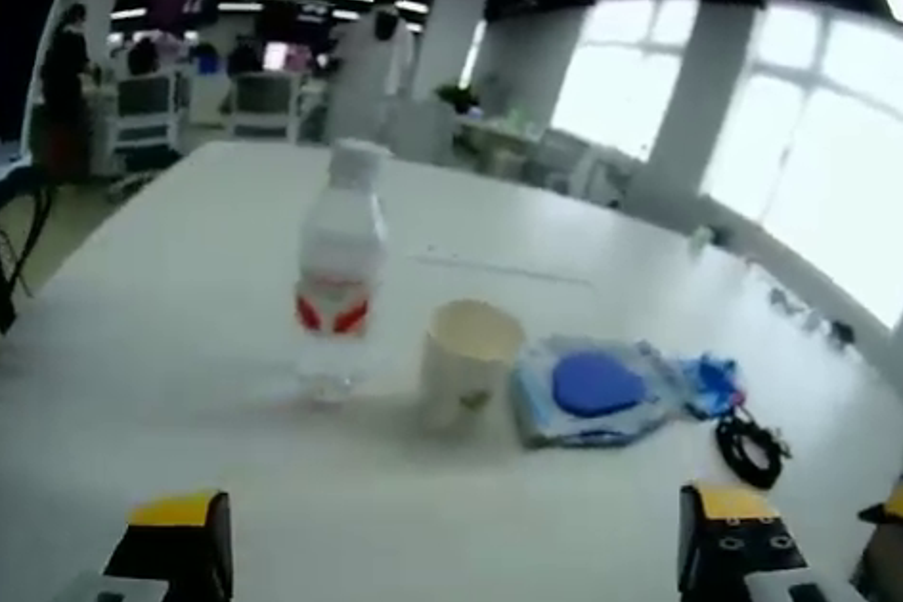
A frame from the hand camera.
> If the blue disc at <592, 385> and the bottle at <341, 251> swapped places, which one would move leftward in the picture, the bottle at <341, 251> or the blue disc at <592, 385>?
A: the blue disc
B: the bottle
A
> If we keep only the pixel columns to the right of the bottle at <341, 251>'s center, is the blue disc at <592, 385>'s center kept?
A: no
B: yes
B
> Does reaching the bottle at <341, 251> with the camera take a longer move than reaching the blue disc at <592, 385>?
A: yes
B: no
B
